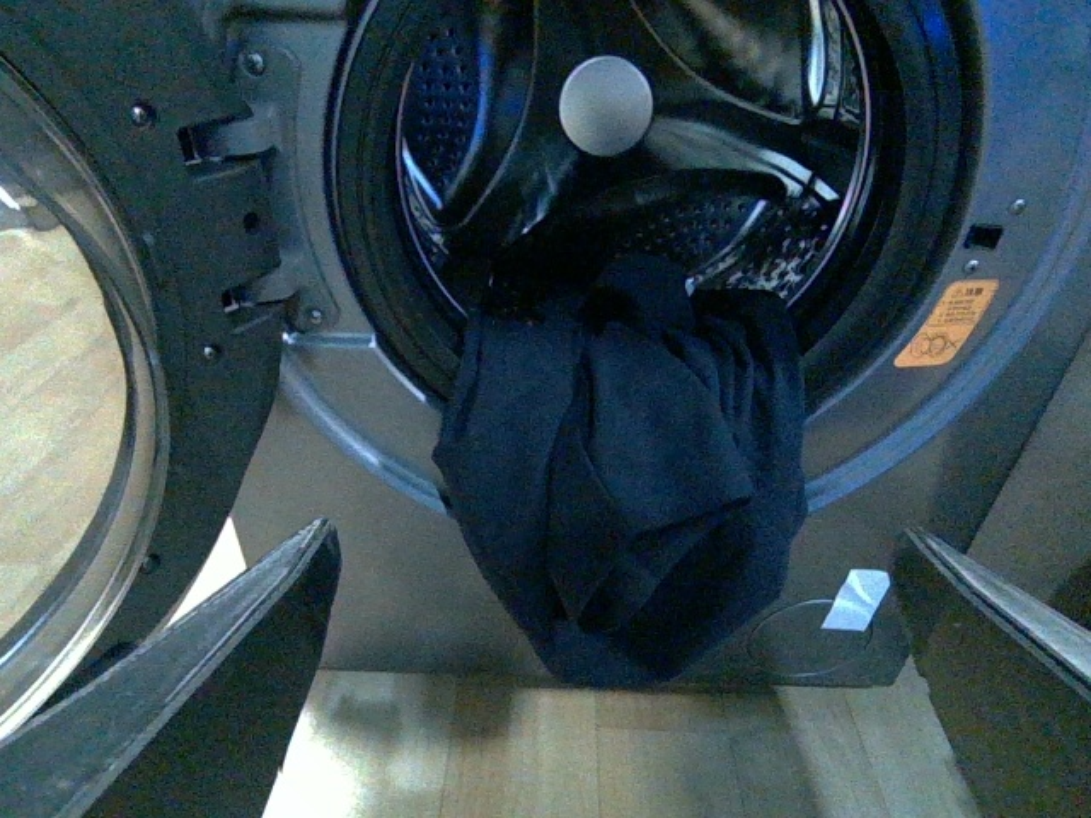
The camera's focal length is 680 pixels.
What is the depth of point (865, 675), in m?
0.673
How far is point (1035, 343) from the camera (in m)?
0.453
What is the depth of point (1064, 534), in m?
0.573
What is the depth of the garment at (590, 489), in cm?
45.2
